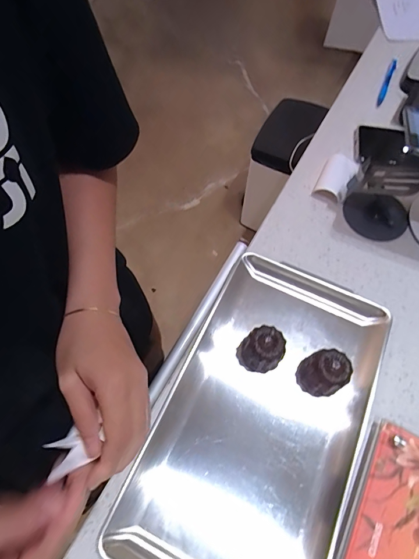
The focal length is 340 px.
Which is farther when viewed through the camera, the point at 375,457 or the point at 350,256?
the point at 350,256

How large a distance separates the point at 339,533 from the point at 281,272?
0.890ft

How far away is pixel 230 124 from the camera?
5.426 ft

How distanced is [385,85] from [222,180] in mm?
947

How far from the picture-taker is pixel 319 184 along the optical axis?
1.600 ft

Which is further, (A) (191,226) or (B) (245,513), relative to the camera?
(A) (191,226)

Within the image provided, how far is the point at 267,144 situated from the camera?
1077 millimetres

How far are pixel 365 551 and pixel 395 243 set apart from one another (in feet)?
1.144

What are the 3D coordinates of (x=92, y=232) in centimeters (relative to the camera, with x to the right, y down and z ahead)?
(-10.7, -4.3, 31.4)

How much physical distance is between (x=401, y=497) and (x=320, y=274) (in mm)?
243

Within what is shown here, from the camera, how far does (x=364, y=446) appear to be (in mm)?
357

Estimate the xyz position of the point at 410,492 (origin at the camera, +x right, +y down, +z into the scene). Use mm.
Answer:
(193, 204, 328)

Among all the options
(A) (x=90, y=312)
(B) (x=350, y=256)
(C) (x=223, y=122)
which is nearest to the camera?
(A) (x=90, y=312)

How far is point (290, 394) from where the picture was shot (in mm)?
398

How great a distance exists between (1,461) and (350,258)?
437 millimetres

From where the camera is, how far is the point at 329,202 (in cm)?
49.3

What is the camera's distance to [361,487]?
33.2cm

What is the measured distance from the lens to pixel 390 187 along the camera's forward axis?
0.427m

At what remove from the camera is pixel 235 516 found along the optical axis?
33.5 cm

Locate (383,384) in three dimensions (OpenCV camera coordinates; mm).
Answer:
(198, 119, 389)

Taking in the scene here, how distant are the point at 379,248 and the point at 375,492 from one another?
0.288 metres

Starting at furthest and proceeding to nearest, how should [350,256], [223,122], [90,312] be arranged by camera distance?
[223,122], [350,256], [90,312]

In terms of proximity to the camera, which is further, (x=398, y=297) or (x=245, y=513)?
(x=398, y=297)
